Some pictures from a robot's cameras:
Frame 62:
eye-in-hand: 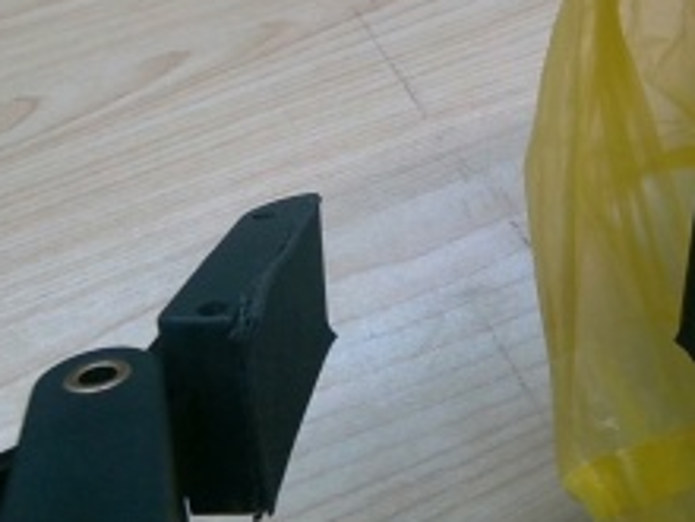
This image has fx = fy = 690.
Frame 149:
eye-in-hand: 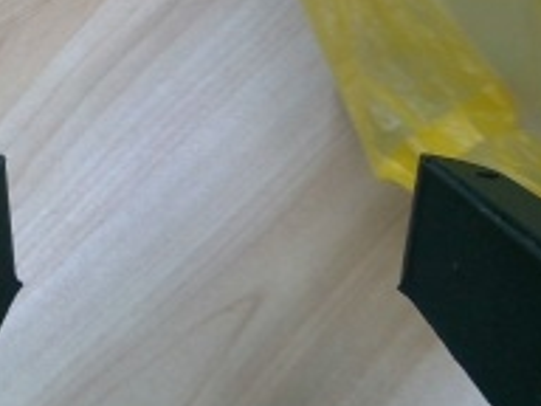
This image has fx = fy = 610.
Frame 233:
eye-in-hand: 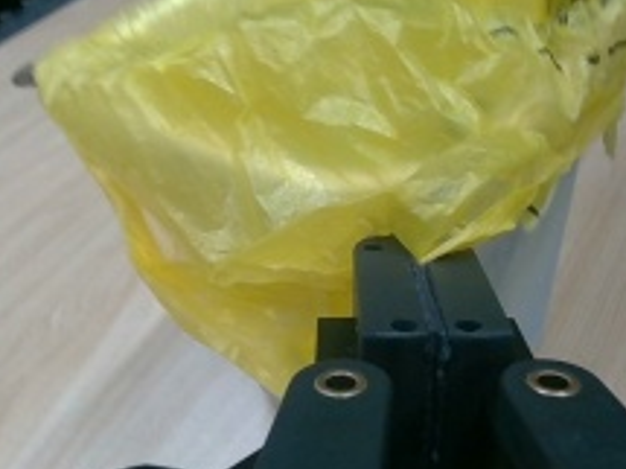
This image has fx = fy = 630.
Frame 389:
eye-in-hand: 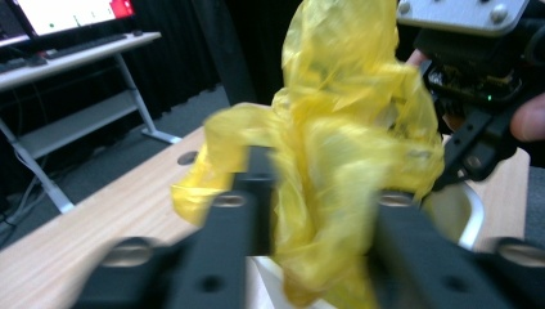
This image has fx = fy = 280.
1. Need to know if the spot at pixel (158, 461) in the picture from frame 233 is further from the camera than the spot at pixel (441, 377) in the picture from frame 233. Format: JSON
{"result": true}
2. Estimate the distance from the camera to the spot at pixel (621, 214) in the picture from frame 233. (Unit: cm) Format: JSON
{"result_cm": 31.9}
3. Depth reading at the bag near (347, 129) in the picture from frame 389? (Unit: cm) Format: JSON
{"result_cm": 9.7}
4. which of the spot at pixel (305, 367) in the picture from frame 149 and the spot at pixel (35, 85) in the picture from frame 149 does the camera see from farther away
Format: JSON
{"result": "spot at pixel (35, 85) in the picture from frame 149"}
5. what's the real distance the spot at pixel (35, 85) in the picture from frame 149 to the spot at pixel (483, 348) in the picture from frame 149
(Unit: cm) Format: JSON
{"result_cm": 16.9}
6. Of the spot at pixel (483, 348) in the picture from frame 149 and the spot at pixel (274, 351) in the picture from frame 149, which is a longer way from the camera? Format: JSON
{"result": "spot at pixel (274, 351) in the picture from frame 149"}
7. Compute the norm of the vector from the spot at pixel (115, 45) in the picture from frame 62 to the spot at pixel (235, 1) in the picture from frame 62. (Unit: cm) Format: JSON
{"result_cm": 4.5}
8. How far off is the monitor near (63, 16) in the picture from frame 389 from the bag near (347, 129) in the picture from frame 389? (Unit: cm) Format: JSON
{"result_cm": 215.5}
